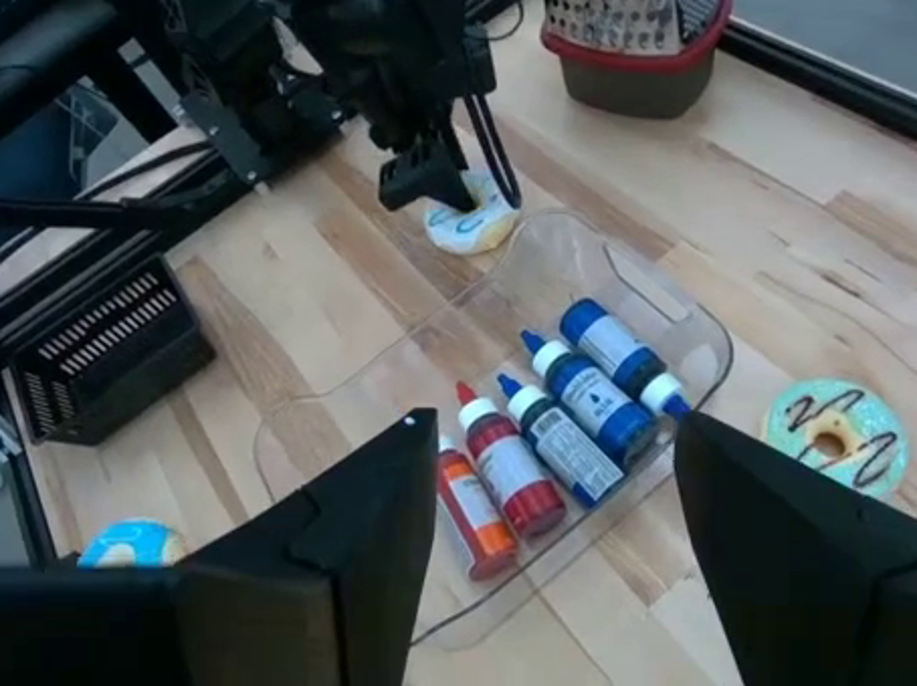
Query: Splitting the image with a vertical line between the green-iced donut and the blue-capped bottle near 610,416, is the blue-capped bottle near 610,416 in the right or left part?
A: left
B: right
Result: A: left
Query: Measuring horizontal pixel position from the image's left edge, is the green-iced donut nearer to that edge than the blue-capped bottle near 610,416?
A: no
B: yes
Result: A: no
